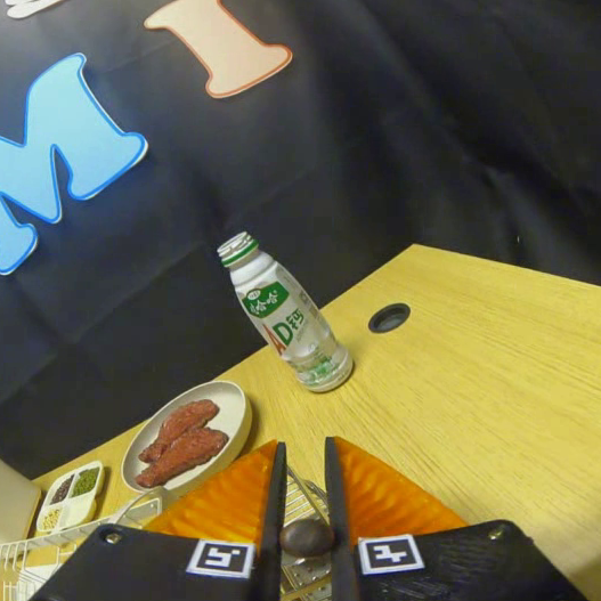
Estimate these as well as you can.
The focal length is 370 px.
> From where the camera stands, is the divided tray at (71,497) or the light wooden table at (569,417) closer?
the light wooden table
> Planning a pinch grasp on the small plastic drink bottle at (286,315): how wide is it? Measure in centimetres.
6 cm
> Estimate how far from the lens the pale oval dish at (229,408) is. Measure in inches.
17 in
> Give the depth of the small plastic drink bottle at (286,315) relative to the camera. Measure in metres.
0.33 m
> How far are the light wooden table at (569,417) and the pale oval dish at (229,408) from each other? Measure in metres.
0.37 m
